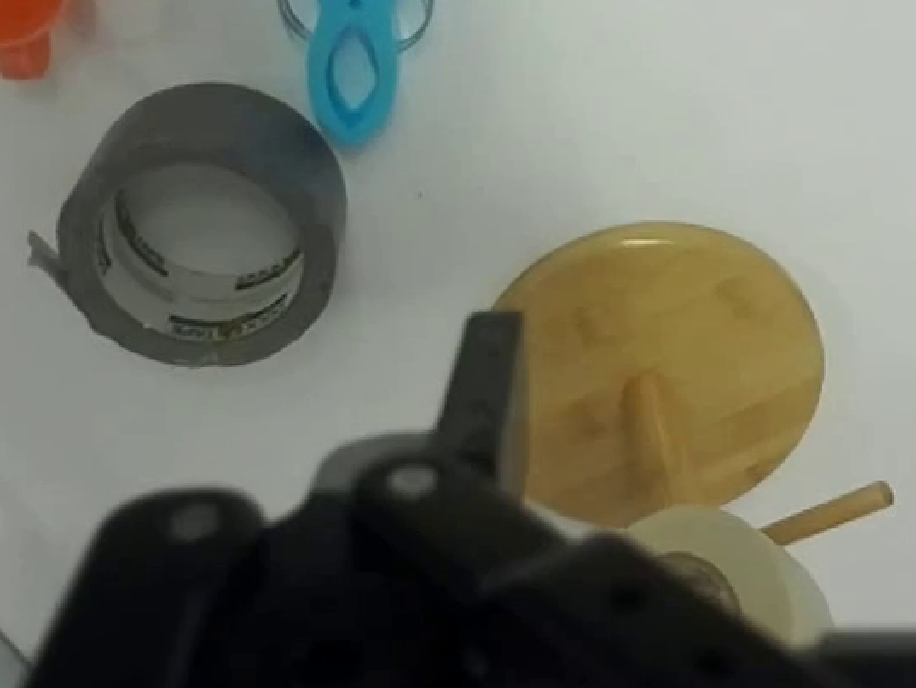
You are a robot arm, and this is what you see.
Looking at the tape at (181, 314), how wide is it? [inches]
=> I'd estimate 4.1 in.
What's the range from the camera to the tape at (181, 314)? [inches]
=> Around 19.9 in.
